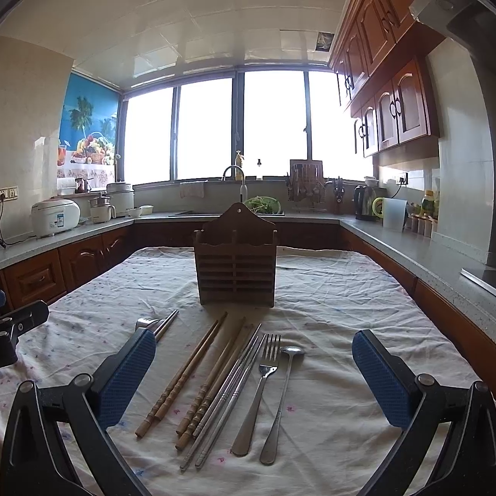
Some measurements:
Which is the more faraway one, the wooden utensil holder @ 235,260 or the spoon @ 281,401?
The wooden utensil holder
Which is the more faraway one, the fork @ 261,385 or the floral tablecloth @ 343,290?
The floral tablecloth
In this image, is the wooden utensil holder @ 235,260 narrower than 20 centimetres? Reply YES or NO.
YES
